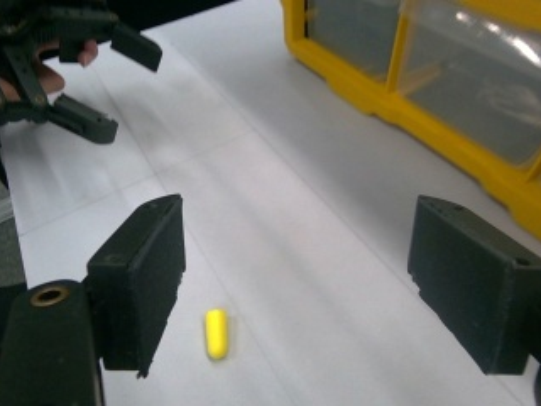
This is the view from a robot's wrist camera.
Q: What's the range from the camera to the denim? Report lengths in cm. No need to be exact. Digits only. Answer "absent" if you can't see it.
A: absent
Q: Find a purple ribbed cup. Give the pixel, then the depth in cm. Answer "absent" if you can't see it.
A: absent
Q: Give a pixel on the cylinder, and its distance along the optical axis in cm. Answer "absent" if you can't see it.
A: (215,332), 20 cm
